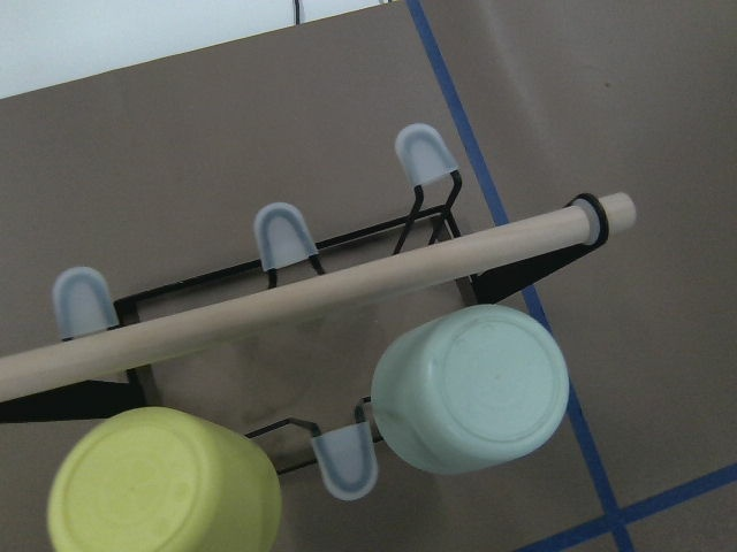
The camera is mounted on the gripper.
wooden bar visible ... Yes.
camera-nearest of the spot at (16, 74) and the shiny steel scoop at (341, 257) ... Shiny steel scoop not found.
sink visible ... No.
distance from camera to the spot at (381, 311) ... 35.8 cm.
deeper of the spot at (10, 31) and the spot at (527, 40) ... The spot at (10, 31).
